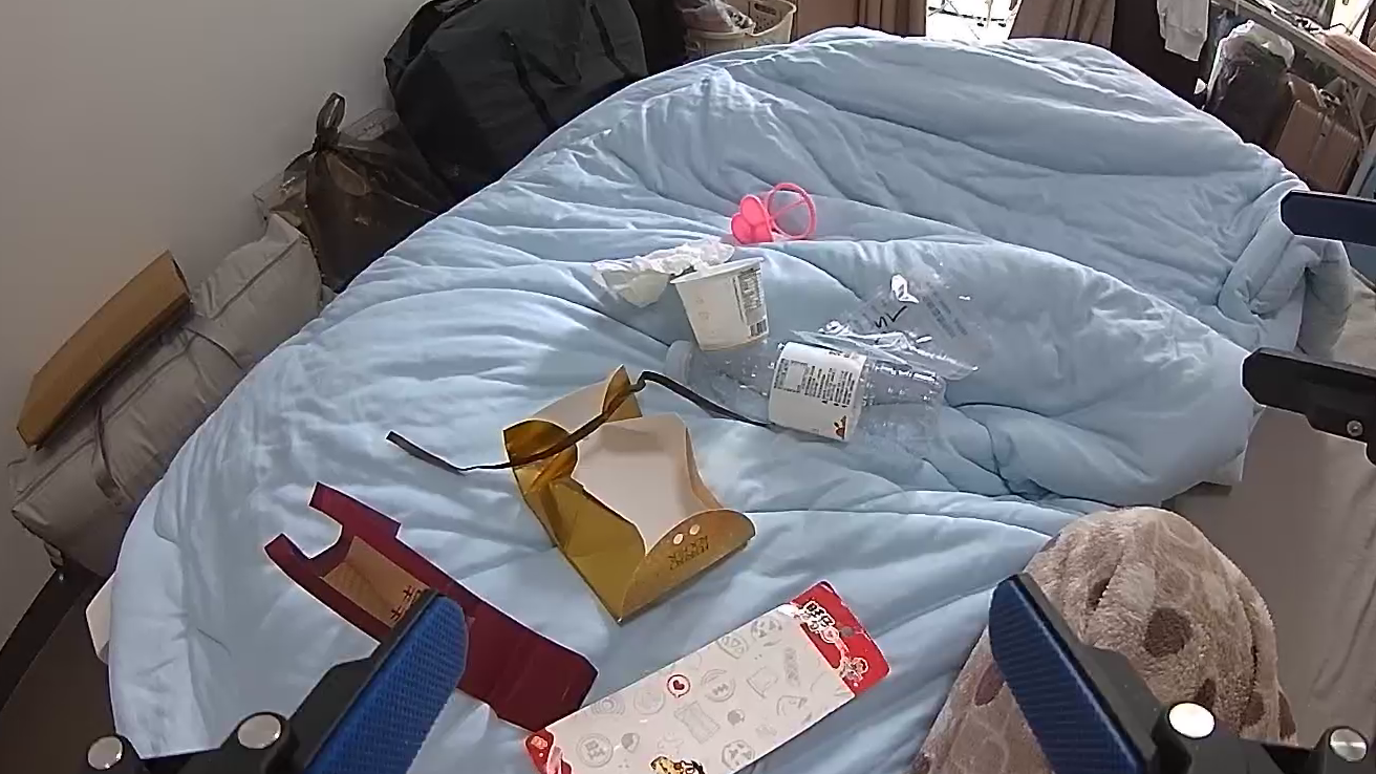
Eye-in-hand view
The true width of the bottle is 6.1 cm.
Looking through the camera, the light blue quilt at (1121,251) is about 54.1 cm away.
The estimate for the length of the bottle is 21.3 cm.
